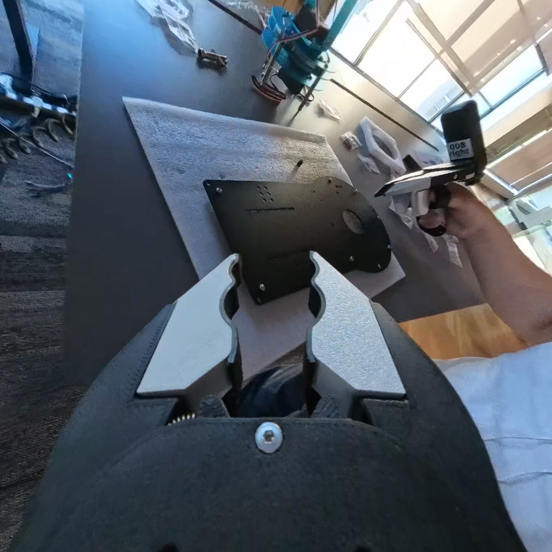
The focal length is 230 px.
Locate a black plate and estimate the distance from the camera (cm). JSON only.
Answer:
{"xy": [298, 218], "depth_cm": 27.1}

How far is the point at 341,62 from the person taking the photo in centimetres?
68.1

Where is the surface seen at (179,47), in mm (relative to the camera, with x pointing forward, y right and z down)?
(304, -126, -301)

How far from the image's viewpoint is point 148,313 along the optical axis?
0.535 feet

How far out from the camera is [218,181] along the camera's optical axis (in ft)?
0.755

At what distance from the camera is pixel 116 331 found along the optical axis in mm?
149

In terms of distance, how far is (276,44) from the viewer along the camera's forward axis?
31.9 centimetres

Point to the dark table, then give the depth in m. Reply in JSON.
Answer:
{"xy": [119, 74], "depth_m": 0.235}

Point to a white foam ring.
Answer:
(379, 143)

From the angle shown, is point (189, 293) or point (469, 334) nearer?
point (189, 293)

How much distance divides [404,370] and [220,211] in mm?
195

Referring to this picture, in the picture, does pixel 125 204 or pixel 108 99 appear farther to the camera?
pixel 108 99

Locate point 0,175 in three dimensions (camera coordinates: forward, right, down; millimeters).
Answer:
(1021, -1215, -443)

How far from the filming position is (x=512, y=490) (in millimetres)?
195

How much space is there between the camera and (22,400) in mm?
803

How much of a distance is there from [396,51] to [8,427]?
544.0 centimetres

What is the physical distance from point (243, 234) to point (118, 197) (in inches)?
4.08

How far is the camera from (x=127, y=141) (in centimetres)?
20.9

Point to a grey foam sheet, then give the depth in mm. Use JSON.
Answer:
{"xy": [209, 143], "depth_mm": 259}

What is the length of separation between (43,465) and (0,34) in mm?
2155

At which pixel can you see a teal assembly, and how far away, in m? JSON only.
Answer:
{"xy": [286, 44], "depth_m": 0.323}

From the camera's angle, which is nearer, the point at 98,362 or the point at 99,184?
the point at 98,362
